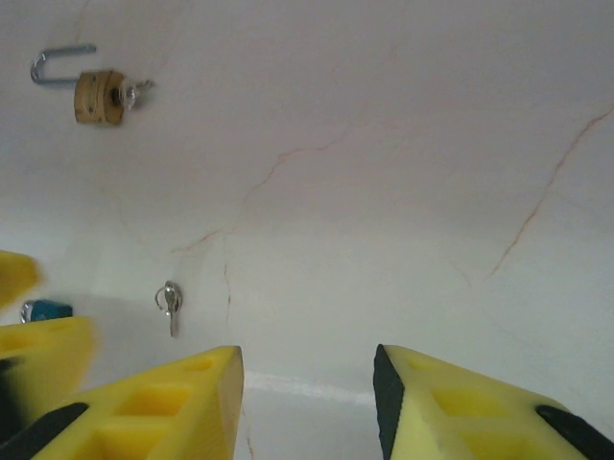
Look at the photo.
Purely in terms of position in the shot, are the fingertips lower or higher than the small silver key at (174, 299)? The fingertips are lower in the shot.
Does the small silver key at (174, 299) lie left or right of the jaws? The small silver key at (174, 299)? left.
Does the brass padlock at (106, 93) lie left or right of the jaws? The brass padlock at (106, 93)? left.
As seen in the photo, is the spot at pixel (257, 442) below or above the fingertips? The spot at pixel (257, 442) appears below the fingertips in the photo.
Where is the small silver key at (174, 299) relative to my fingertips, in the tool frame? Move 0.07 meters to the left, 0.05 meters down and 0.10 meters forward.
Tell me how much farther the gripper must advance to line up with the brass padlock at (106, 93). I'd say 0.15 meters.
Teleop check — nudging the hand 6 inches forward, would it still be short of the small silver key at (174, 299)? No
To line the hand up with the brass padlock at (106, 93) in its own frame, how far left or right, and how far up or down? The alignment correction needed for the brass padlock at (106, 93) in the gripper's frame is 0.11 meters to the left and 0.05 meters up.
